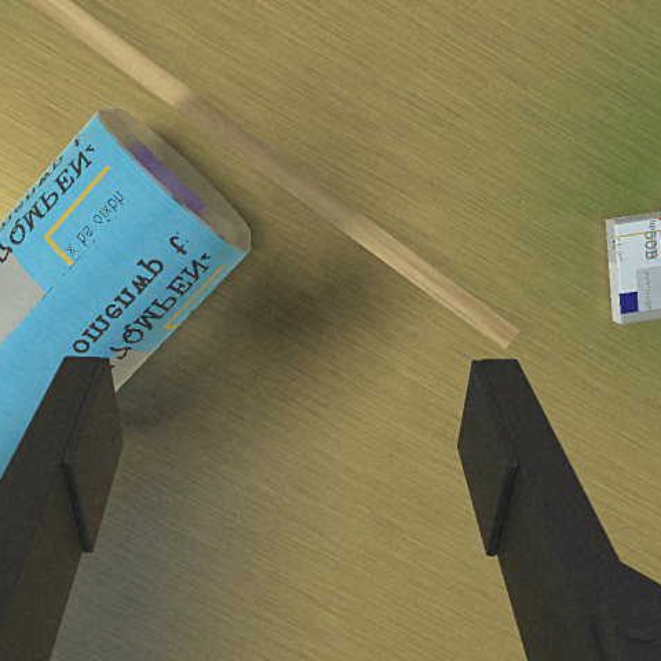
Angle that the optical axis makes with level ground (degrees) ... 79
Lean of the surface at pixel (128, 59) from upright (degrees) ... 90
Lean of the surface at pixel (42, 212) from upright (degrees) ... 52
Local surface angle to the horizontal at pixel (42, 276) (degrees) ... 11
